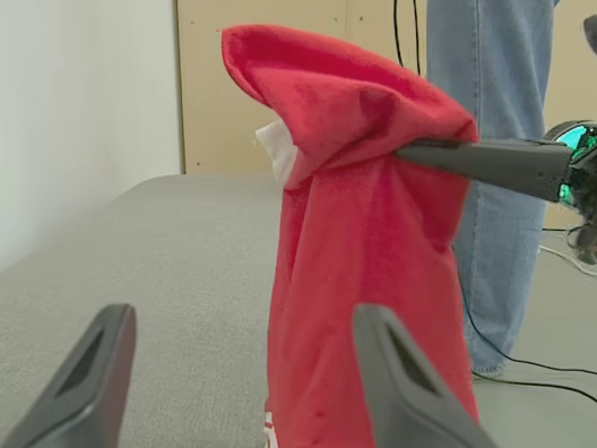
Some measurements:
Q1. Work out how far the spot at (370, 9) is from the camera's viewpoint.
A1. 1967mm.

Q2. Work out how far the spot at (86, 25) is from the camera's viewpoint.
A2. 1305mm.

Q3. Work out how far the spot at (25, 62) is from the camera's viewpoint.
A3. 1081mm.

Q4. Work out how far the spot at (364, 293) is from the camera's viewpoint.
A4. 287mm.

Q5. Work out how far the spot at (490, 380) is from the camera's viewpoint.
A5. 1222mm.

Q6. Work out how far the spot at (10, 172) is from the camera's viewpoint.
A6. 1053mm.

